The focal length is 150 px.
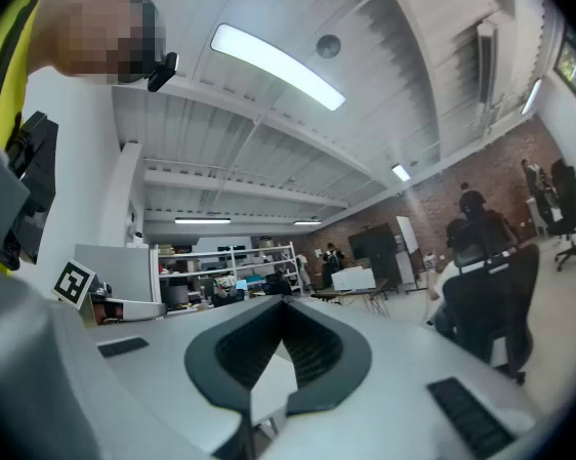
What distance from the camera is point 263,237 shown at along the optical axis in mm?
4631

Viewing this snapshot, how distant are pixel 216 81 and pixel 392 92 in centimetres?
210.3

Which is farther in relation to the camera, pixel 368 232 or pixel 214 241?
pixel 214 241

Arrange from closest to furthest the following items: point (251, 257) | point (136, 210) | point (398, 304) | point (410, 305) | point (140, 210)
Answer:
point (136, 210) → point (140, 210) → point (410, 305) → point (398, 304) → point (251, 257)

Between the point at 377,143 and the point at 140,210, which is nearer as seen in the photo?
the point at 140,210

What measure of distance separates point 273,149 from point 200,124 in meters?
1.08

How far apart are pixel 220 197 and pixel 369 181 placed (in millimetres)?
3683

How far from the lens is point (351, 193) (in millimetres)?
4329

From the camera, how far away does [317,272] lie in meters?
6.09

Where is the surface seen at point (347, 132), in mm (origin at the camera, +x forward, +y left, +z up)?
(2052, -936, 1481)

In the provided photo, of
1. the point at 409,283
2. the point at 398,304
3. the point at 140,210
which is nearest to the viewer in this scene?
the point at 140,210

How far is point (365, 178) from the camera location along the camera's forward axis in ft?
12.12

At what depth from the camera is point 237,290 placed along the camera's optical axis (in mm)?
2279

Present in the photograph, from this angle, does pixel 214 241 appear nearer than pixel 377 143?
No

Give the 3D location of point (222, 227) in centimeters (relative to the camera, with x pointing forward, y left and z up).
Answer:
(442.0, 194.4, 4.8)

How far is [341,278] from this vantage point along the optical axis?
7.129ft

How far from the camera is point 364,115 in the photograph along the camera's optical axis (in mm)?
1743

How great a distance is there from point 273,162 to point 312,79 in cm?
164.2

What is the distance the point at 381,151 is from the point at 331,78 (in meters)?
2.01

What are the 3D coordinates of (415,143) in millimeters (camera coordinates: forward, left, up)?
(2474, -2717, 1763)

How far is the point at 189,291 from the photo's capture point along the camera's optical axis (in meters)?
3.07

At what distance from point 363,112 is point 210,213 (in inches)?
128.06

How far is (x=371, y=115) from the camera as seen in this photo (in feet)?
5.74
